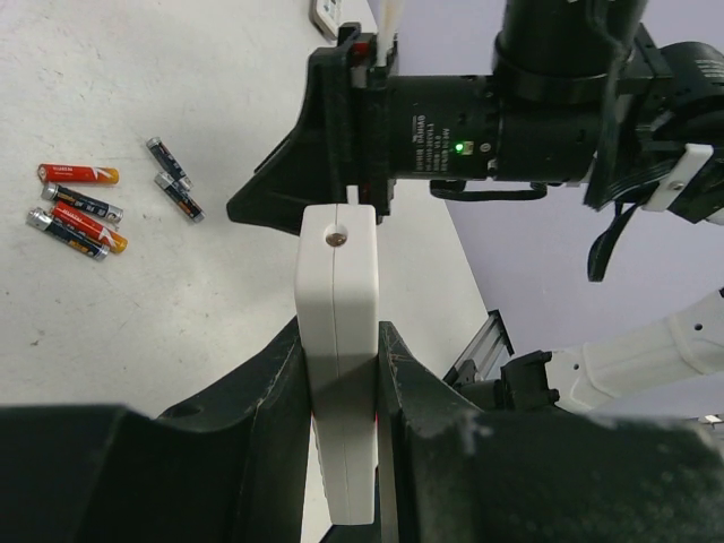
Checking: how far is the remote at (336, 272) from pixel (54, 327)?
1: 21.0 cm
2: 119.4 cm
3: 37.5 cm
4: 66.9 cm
1
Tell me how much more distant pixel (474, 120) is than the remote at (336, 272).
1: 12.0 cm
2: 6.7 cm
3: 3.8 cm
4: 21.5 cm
1
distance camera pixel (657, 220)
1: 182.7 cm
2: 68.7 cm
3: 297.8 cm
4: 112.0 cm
2
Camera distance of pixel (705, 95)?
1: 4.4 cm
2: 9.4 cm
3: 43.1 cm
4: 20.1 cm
4
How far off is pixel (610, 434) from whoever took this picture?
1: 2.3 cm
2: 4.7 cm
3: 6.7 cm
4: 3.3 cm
4
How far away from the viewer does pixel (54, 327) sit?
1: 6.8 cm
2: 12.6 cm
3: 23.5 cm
3
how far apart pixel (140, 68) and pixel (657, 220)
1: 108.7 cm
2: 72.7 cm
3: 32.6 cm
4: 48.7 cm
2
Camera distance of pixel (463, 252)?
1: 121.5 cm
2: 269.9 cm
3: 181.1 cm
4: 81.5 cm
4
